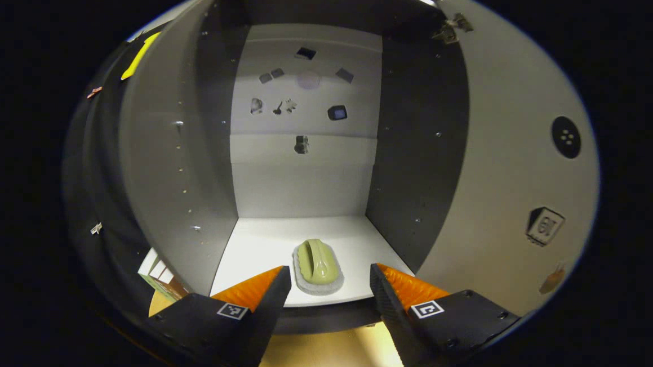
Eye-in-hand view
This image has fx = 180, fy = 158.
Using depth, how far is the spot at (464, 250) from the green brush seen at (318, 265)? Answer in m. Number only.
0.220

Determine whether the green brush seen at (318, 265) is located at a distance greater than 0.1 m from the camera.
Yes.

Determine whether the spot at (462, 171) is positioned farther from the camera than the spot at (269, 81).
No.

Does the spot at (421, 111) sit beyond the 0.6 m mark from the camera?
No.

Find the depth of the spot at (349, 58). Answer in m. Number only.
0.361

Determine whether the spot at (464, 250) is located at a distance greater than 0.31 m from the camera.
No.

